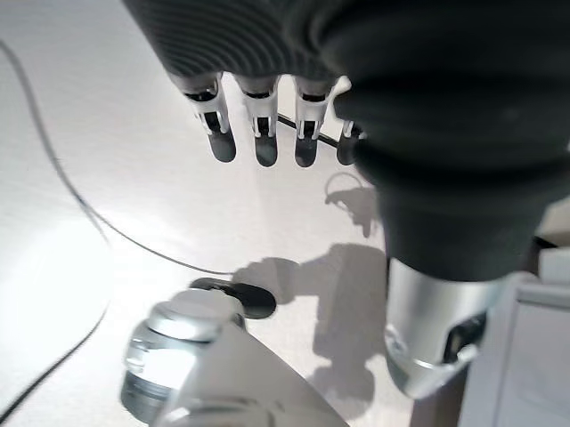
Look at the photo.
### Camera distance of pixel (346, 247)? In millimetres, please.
About 662 millimetres

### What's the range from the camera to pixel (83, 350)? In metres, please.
About 0.541 metres

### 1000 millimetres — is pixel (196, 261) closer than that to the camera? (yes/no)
Yes

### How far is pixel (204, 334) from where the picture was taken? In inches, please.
About 10.6 inches

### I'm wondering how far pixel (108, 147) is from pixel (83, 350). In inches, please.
About 16.6 inches

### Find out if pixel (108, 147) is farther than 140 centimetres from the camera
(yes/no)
No

